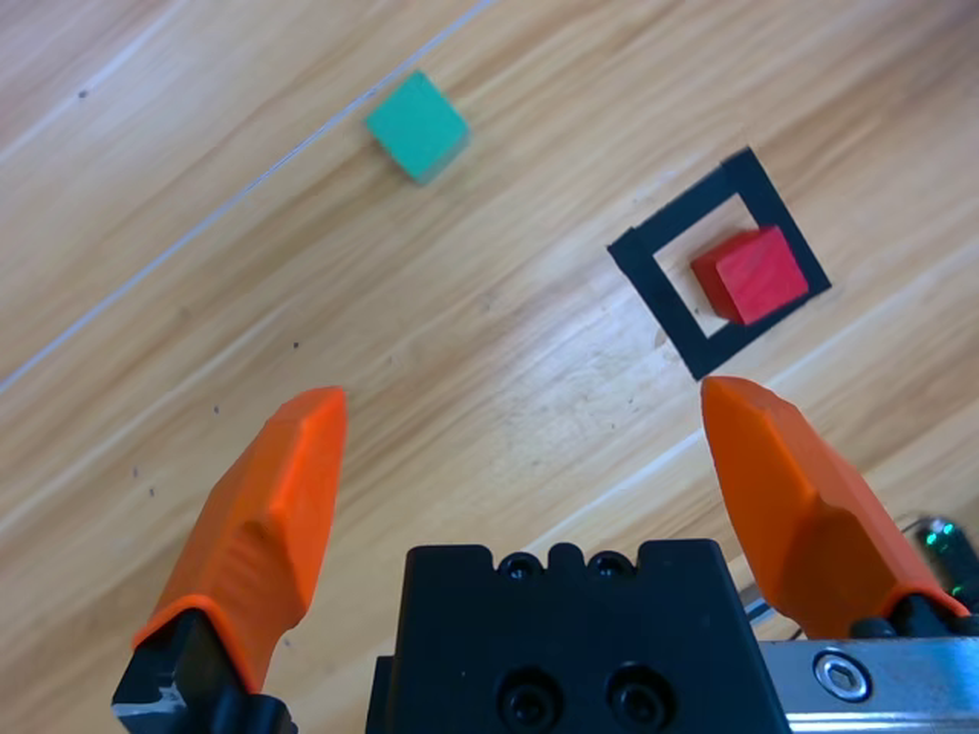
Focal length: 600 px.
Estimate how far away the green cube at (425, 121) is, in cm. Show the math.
True size ≈ 4.2 cm
Opposite edges: (391, 156), (448, 99)
Size in pixels = sqrt((448 - 391)^2 + (156 - 99)^2) = 81 px
Depth = focal length * true size / size in pixels = 600 * 4.2 / 81 = 31.1 cm
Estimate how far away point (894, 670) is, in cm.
6.9
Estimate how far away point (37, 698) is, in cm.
41.3
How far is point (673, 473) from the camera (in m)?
0.39
